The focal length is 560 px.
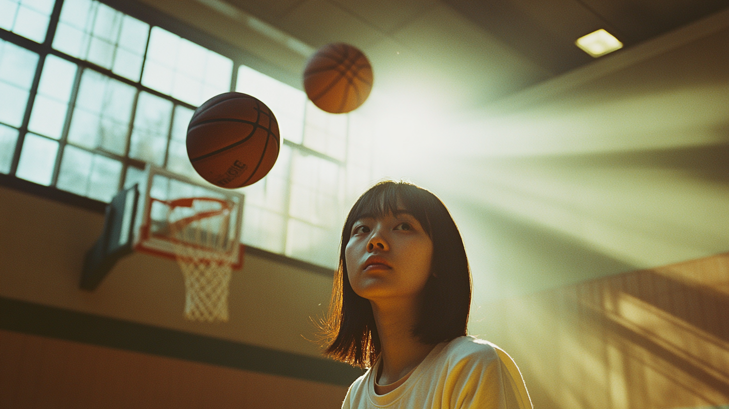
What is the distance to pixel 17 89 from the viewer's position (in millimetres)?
4953

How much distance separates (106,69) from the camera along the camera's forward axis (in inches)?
215

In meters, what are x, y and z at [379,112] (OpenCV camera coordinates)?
(0.21, -1.28, 7.84)

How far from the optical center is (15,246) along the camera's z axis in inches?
184

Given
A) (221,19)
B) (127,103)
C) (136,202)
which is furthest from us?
(221,19)

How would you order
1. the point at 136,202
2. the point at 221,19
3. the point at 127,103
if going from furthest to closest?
the point at 221,19, the point at 127,103, the point at 136,202

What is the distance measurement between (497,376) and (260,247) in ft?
16.9

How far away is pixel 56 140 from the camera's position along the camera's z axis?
503 cm

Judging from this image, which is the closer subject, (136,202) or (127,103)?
(136,202)

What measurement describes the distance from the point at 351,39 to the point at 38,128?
336cm

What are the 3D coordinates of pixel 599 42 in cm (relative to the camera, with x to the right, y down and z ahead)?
(260, -178, 623)

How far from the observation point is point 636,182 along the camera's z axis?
5855 millimetres

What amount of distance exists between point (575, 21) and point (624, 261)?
257cm

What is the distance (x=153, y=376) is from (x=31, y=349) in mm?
1015

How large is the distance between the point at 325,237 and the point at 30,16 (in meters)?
3.68

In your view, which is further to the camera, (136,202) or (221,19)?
(221,19)

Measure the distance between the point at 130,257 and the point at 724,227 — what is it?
5468mm

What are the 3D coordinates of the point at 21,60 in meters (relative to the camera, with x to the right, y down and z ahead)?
(-3.06, -1.28, 5.03)

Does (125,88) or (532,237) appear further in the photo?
(532,237)

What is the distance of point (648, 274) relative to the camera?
5.52 metres

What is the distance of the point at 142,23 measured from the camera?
5.85 metres

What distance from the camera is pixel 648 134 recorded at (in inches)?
232

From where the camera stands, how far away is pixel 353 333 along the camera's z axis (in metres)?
1.63
